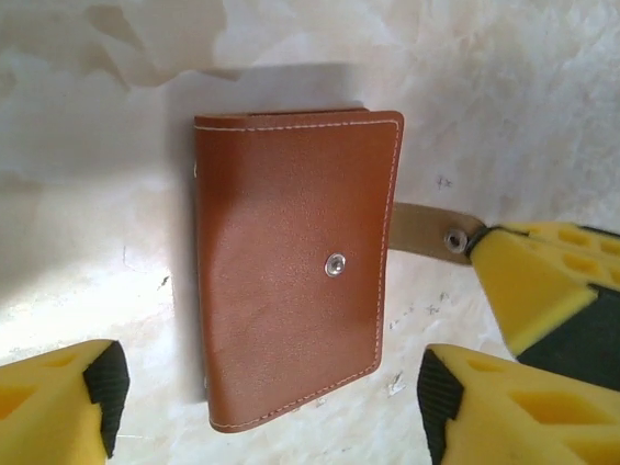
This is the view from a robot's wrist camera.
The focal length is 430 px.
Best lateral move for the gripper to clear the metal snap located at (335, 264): left.
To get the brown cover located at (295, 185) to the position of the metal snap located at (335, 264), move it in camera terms 1.5cm to the right, 2.7cm down and 1.8cm forward.
